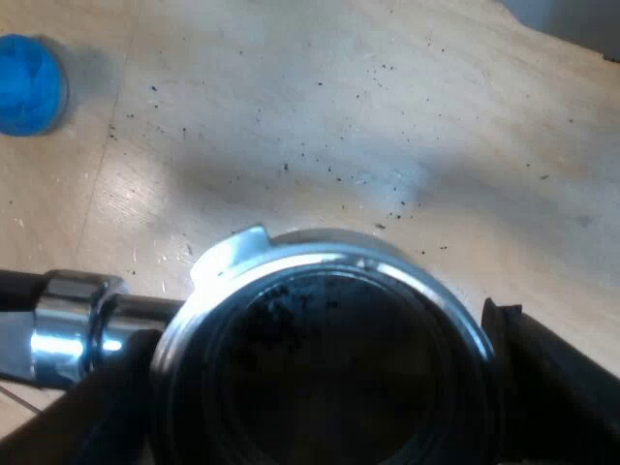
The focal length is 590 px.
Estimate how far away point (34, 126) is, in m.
0.300
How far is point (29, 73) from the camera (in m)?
0.290
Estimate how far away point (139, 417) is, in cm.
9.1
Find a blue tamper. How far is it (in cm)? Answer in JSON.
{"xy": [29, 85], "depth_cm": 29.0}
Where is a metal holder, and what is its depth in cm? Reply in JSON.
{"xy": [329, 357], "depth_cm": 12.0}
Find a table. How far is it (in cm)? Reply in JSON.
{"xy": [339, 116], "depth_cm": 26.7}
